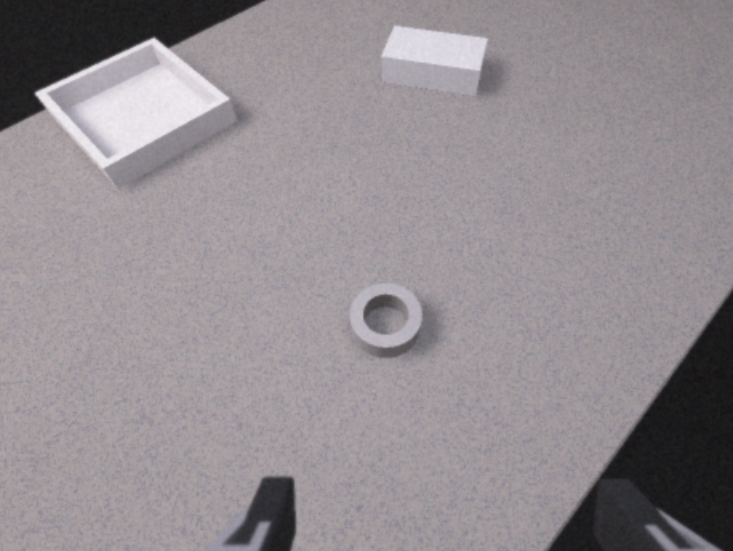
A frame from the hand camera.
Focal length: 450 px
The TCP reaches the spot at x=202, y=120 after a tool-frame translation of 18.5cm left, 15.6cm up and 33.9cm forward.
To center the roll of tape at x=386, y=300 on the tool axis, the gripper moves 1.4cm left and 0.9cm up.
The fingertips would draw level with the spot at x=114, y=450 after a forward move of 16.3cm.
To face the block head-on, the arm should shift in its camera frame up.
